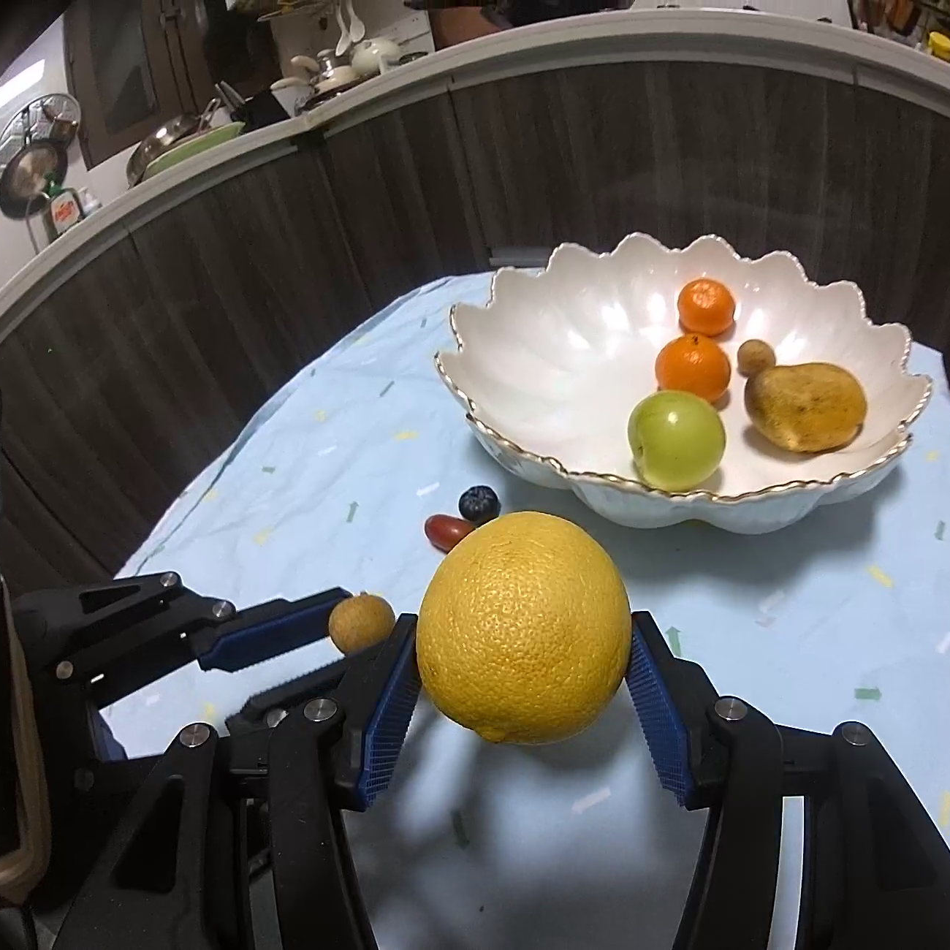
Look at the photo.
- If something struck the green apple at <672, 430> on its left as seen in the photo, would the green apple at <672, 430> move toward the middle or the edge of the frame?
Options: the middle | the edge
- the edge
- If the photo were cut vertically halfway between the large yellow citrus at <522, 634> and the green apple at <672, 430>, would the large yellow citrus at <522, 634> be on the left or right piece?
Options: left | right
- left
- Looking from the camera, should the label 'the large yellow citrus at <522, 634> is on the left of the small nut-like fruit at <360, 621>' be rejected?
Options: yes | no
- yes
- Cutting a taut straight cable from the camera to each object, which object, the large yellow citrus at <522, 634> or the green apple at <672, 430>, gets the longer cable?
Options: the green apple | the large yellow citrus
- the green apple
